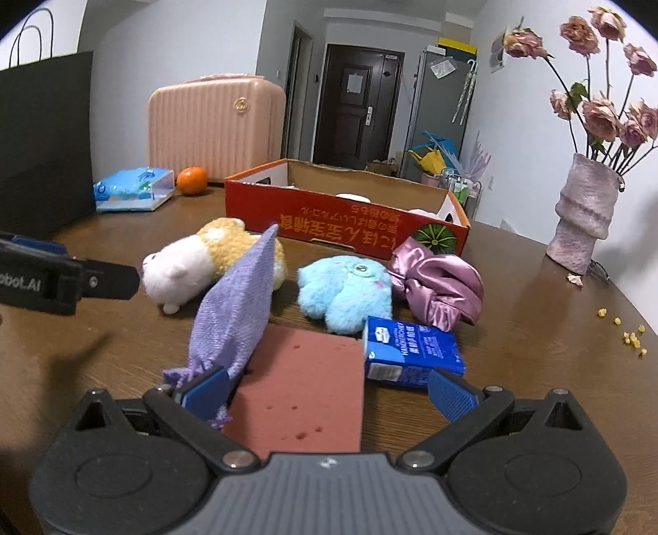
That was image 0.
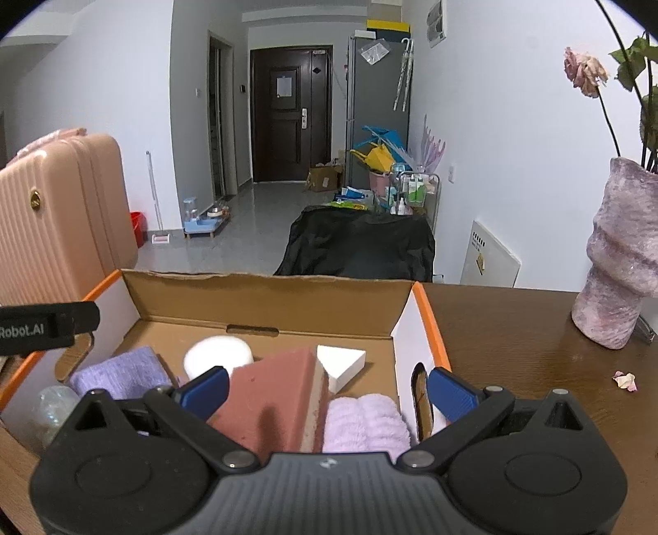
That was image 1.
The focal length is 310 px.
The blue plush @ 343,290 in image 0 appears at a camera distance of 26.3 cm.
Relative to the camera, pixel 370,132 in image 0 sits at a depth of 427.4 cm.
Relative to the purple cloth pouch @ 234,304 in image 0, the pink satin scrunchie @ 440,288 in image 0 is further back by 8.4 cm.
